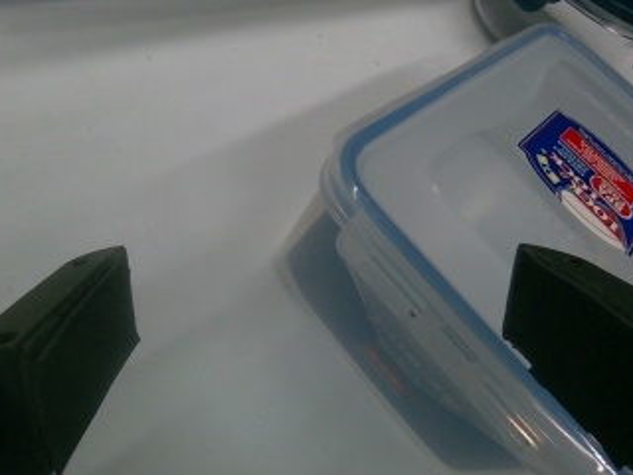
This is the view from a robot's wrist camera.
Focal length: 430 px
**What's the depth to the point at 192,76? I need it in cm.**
20.2

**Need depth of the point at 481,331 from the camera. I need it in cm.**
11.1

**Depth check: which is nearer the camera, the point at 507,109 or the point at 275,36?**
point at 507,109

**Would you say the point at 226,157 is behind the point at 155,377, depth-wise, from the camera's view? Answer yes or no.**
yes

